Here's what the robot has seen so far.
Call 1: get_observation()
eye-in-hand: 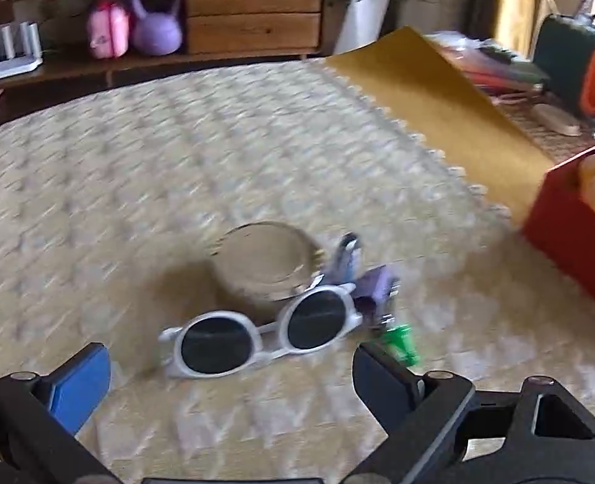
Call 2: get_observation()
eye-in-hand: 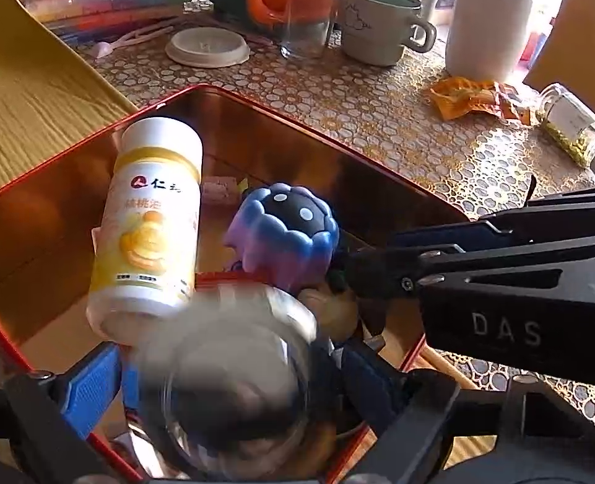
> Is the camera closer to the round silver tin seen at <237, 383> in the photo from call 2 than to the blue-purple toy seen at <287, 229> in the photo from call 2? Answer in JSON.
{"result": true}
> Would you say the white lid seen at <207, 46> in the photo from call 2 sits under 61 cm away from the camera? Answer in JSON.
{"result": true}
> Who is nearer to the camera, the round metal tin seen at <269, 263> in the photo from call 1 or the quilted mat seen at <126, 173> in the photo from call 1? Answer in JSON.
{"result": "round metal tin"}
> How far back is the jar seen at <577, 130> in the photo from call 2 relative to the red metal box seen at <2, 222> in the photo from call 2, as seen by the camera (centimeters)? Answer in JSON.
{"result_cm": 20.5}
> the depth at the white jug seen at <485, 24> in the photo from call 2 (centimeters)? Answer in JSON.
{"result_cm": 41.6}
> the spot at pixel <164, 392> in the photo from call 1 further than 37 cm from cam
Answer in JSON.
{"result": false}
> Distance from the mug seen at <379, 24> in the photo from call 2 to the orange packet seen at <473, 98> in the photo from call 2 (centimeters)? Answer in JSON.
{"result_cm": 11.7}
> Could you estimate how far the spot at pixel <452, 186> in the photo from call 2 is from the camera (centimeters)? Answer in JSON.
{"result_cm": 34.1}
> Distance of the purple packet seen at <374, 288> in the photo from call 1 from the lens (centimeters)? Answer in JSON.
{"result_cm": 30.2}
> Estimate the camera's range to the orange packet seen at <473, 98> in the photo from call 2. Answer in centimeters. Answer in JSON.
{"result_cm": 41.3}
